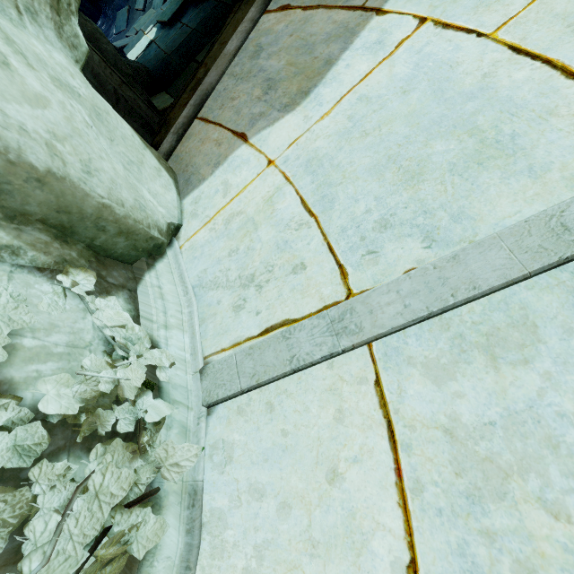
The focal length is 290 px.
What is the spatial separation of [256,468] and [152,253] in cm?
166

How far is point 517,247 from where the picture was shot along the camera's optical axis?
122 cm

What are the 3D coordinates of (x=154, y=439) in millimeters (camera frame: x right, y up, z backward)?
(-682, -784, -1479)

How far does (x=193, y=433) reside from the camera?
159 cm

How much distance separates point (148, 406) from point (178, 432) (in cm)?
22

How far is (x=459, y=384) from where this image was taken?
117cm

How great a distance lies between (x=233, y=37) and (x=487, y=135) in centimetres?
308

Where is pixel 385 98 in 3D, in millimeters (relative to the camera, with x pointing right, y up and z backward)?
(653, 1256, -1909)

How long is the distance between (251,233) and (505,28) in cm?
194

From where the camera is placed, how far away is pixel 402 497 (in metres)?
1.12

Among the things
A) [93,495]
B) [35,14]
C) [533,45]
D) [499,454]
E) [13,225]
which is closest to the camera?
[499,454]

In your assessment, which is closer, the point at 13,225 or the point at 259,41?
the point at 13,225

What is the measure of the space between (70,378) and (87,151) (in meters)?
1.24

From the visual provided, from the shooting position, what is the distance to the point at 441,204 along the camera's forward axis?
148 cm

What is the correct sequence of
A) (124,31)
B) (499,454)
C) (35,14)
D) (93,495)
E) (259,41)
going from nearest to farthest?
1. (499,454)
2. (93,495)
3. (35,14)
4. (259,41)
5. (124,31)

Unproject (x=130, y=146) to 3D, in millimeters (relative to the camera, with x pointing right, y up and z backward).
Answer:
(-1185, 1063, -2174)

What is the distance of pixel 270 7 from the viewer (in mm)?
3123

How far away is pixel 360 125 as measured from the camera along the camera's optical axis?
1920 millimetres

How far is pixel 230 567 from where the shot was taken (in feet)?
4.30

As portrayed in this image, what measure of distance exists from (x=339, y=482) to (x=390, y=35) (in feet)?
9.42

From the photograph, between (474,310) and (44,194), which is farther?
(44,194)

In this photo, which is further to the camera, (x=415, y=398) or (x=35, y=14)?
(x=35, y=14)

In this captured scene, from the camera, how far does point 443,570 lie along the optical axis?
1.00 metres
